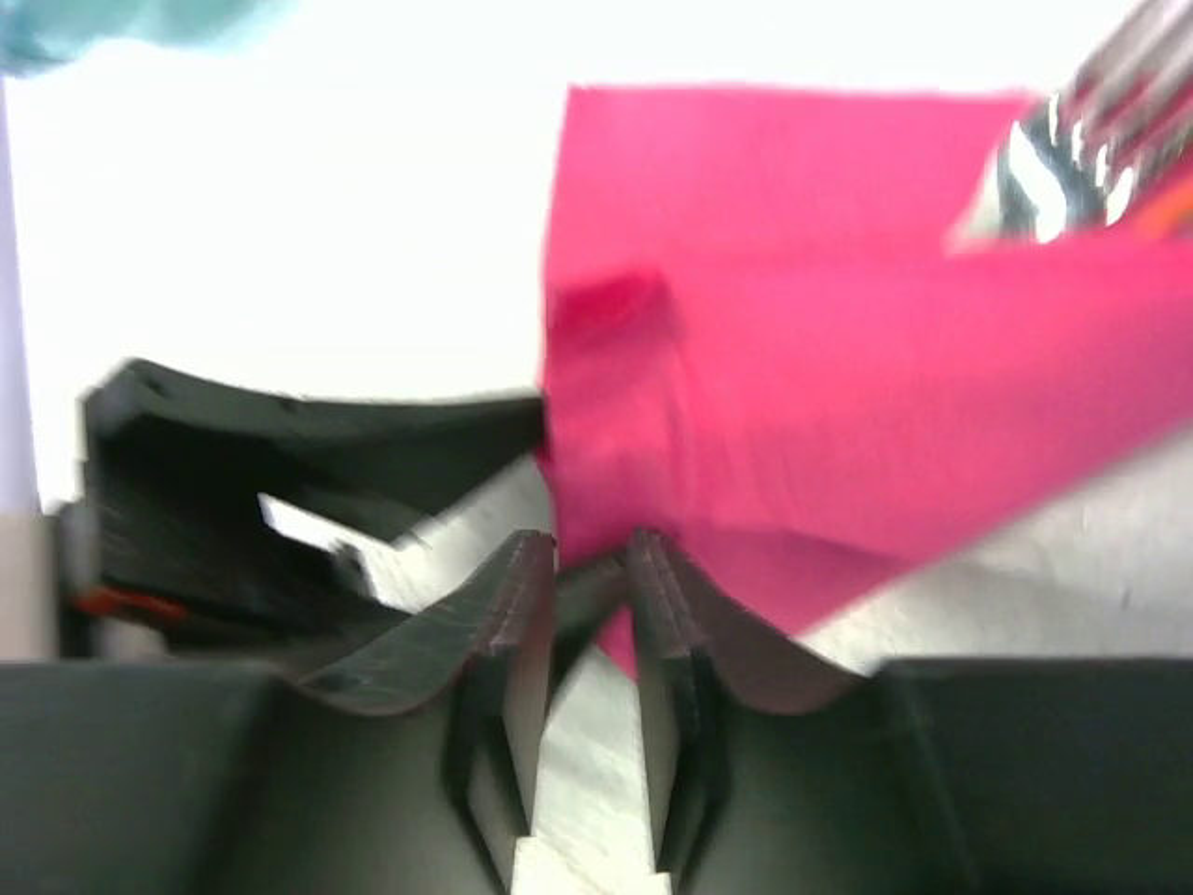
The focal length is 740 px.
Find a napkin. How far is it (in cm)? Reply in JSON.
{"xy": [796, 390], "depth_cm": 18.2}
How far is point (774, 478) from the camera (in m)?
0.186
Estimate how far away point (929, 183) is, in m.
0.160
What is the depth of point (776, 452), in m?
0.186
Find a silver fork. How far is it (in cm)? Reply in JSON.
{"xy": [1091, 148], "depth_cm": 14.1}
